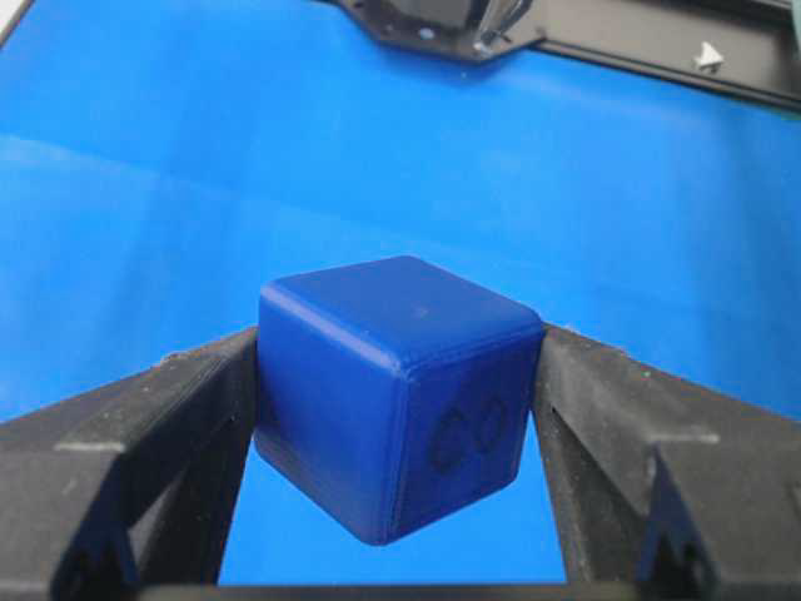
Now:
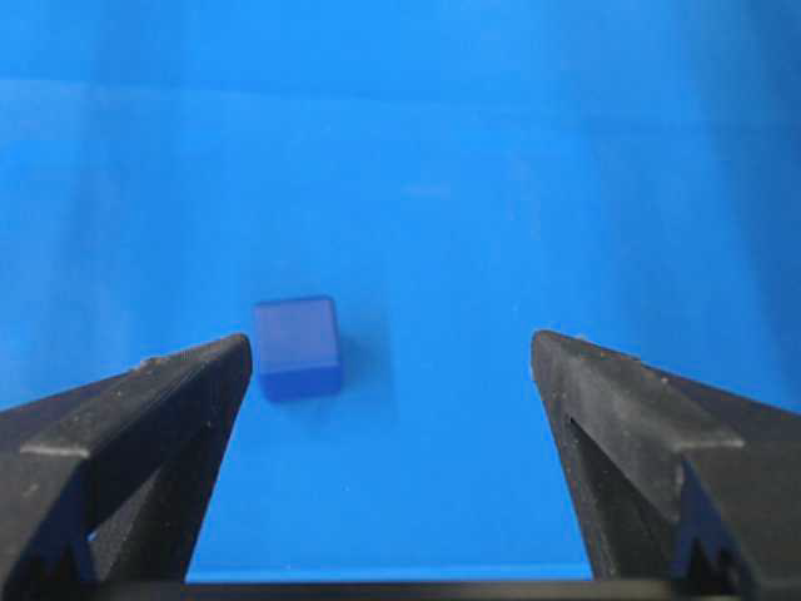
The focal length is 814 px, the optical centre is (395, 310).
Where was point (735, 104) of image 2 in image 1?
[718, 293]
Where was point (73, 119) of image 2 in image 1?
[134, 199]
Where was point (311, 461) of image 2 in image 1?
[301, 546]
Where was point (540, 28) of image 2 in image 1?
[556, 197]
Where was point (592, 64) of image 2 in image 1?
[598, 236]
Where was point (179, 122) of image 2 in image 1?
[229, 219]
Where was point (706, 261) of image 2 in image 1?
hidden
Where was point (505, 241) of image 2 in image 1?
hidden
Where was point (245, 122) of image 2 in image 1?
[288, 230]
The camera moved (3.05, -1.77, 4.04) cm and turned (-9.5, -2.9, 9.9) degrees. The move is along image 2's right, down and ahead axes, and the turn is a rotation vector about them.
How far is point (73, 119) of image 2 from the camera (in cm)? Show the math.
Match in image 1: (134, 199)
Lens distortion: small
Corrected for the turn = (134, 199) rotated by (9.5, 2.9, -9.9) degrees = (144, 105)
Shift in x = 144 - 73 = 71 px
Pixels from centre = 144 - 395 = -251 px
Depth = (focal length * move right - pixels from centre * move ahead) / shift = (814 * 3.05 - (-251) * 4.04) / 71 = (2482.7 - (-1014.04)) / 71 = 3496.74 / 71 = 49.2 cm
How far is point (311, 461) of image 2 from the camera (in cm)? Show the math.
Match in image 1: (301, 546)
Lens distortion: small
Corrected for the turn = (301, 546) rotated by (9.5, 2.9, -9.9) degrees = (374, 414)
Shift in x = 374 - 311 = 63 px
Pixels from centre = 374 - 395 = -21 px
Depth = (focal length * move right - pixels from centre * move ahead) / shift = (814 * 3.05 - (-21) * 4.04) / 63 = (2482.7 - (-84.84)) / 63 = 2567.54 / 63 = 40.8 cm
